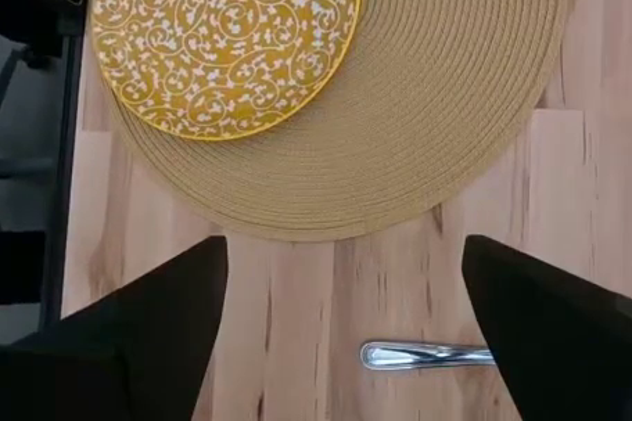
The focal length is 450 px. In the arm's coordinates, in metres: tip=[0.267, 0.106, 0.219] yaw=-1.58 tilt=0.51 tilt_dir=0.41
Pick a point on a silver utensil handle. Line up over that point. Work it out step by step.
Silver utensil handle: pixel (387, 356)
Where the gripper would land: (386, 231)
Gap right in the image ~ -0.001 m
Gap up in the image ~ -0.089 m
Image right, in the arm's axes = (cos(yaw), sin(yaw)) = (cos(-1.58), sin(-1.58)) = (-0.009, -1.000)
Image up, in the arm's axes = (-sin(yaw), cos(yaw)) = (1.000, -0.009)
Move = gap right * image right + gap up * image up = -0.001 * (-0.009, -1.000) + (-0.089) * (1.000, -0.009) = (-0.089, 0.002) m
New position = tip + move = (0.267, 0.106) + (-0.089, 0.002) = (0.178, 0.108) m
Length of the move = sqrt((-0.089)**2 + 0.002**2) = 0.089 m
Already lined up (within 0.02 m)? 0.089 >= 0.02, so no
